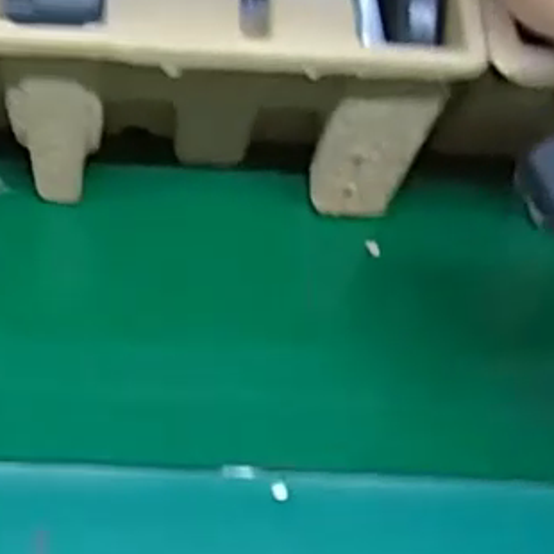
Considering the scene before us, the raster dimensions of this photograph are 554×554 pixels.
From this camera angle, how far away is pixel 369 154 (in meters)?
0.442

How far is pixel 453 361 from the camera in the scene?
0.535m

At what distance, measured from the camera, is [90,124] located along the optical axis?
416mm

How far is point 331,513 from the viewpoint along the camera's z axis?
38.9 centimetres

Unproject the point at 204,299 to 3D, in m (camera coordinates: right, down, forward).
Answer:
(-0.038, 0.012, 0.530)

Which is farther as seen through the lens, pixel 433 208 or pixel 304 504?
pixel 433 208

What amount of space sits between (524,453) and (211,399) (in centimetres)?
16.2

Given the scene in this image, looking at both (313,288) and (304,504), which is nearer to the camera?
(304,504)

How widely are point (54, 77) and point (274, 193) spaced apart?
5.87 inches

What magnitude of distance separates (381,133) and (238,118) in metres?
0.068

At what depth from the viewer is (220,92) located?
0.449 meters

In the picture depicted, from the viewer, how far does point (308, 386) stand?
0.551 meters

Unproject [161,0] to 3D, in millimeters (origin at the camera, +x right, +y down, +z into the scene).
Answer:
(-43, -101, 385)

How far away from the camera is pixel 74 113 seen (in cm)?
40.9

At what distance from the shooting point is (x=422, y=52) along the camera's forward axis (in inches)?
15.34

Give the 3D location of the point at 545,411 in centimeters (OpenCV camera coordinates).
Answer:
(13.2, 6.7, 52.1)

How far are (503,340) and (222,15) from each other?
23.0 centimetres

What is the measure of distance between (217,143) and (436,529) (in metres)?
0.196

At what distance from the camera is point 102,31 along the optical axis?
37.2 centimetres
